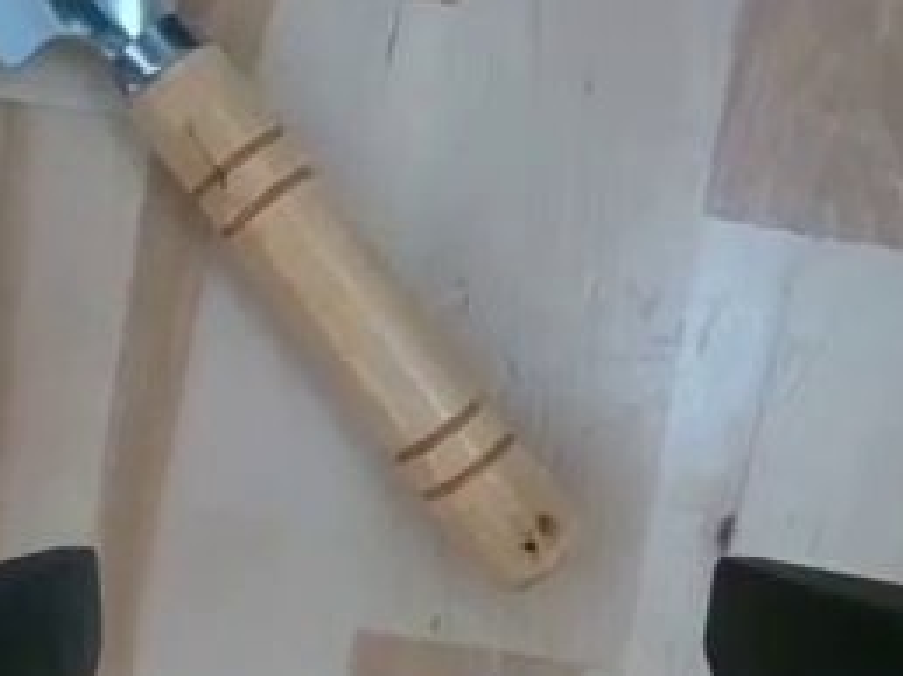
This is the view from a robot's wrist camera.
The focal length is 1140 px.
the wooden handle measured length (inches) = 4
